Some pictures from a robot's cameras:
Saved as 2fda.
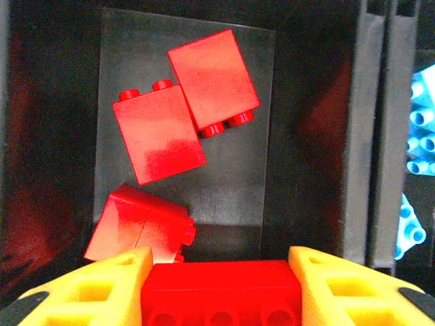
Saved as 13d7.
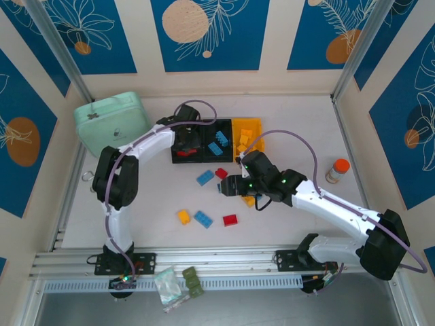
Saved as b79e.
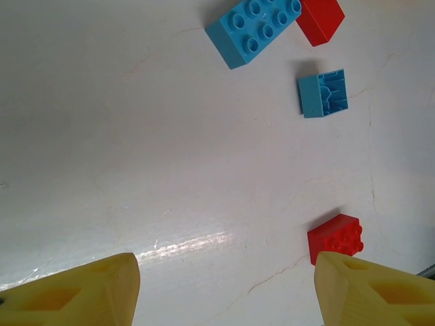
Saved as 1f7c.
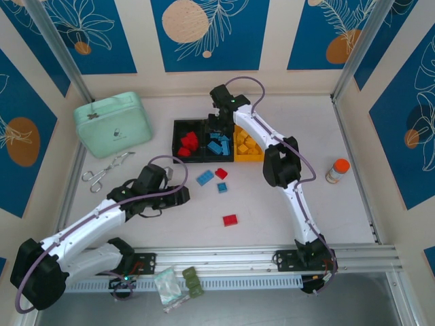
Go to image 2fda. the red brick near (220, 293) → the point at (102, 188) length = 10.7 centimeters
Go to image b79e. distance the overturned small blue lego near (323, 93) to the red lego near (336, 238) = 12.2 centimeters
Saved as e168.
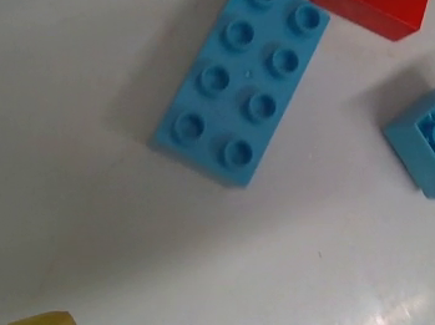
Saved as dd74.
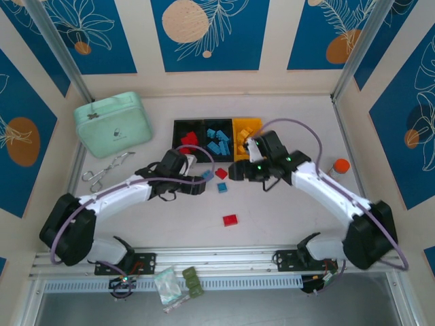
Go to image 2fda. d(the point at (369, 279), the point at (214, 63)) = 10.1 centimeters
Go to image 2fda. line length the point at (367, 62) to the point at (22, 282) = 13.2 centimeters
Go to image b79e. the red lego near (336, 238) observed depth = 23.9 centimeters
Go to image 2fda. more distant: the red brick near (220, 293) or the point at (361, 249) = the point at (361, 249)
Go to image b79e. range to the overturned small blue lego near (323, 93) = 22.7 centimeters
